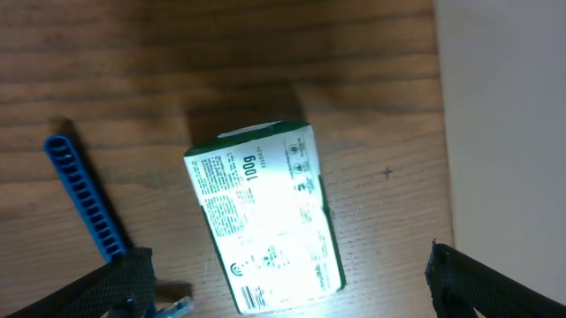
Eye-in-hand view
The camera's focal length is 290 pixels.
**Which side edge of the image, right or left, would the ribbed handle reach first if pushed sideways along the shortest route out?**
left

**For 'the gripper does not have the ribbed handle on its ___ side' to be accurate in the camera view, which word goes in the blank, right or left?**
right

